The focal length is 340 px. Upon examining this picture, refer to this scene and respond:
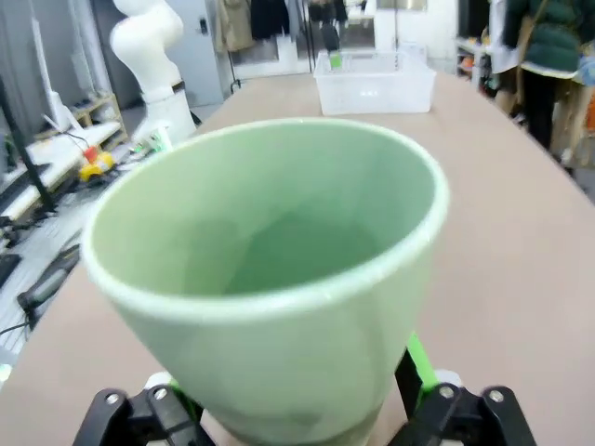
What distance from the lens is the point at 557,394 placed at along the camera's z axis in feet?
0.504

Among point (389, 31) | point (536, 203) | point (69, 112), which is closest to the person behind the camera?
point (536, 203)

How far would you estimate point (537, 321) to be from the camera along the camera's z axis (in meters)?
0.200

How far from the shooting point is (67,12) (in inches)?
90.09

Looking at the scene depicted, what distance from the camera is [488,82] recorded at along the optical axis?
2.281 metres

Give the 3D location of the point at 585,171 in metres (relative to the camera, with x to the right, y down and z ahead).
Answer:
(2.183, -0.486, 1.865)

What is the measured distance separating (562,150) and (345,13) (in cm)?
188.0

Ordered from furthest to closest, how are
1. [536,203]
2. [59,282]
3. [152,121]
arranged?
[152,121] → [59,282] → [536,203]

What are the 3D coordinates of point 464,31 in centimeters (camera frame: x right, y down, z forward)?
(195.9, -241.0, 312.7)

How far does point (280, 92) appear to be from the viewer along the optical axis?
28.56 inches

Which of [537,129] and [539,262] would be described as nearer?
[539,262]

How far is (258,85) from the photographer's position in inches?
32.17

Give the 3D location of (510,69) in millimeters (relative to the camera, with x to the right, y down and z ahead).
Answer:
(1303, -1018, 1600)

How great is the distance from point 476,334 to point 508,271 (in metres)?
0.074

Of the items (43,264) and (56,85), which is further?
(56,85)

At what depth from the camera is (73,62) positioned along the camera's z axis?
2.584m

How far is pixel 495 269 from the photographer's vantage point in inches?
9.72

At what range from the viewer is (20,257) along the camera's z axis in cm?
58.5

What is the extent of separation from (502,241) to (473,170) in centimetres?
13.5

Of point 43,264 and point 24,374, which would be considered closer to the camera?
point 24,374

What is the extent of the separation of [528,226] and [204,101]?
4.244m

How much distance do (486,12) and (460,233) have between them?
13.977ft

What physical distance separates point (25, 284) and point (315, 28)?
3.911 metres
